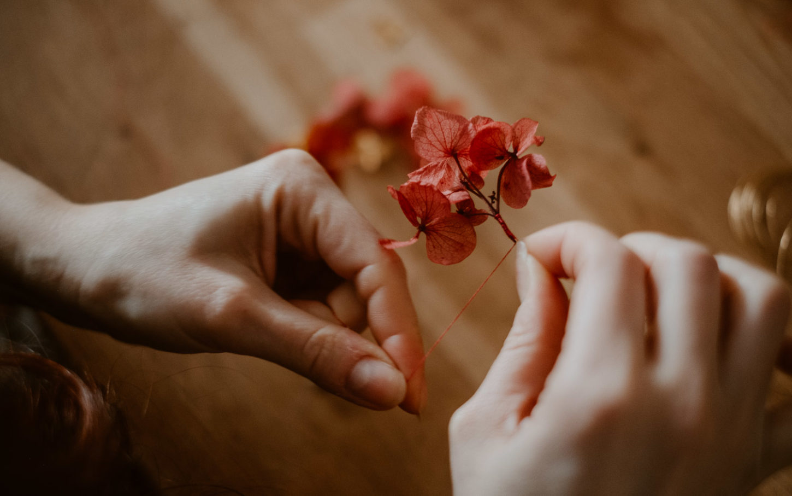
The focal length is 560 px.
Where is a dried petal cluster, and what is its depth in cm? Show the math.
Position in the image: (464, 179)
Edges: (397, 247), (524, 119)
Apparent span = sqrt((524 - 397)**2 + (247 - 119)**2) = 180 px
Actual span ~ 4.7 cm
Distance from the camera = focal length * actual span / apparent span = 560 * 4.7 / 180 = 14.6 cm
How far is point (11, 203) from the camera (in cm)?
20.5
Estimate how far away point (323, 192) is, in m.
0.20
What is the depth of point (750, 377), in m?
0.16
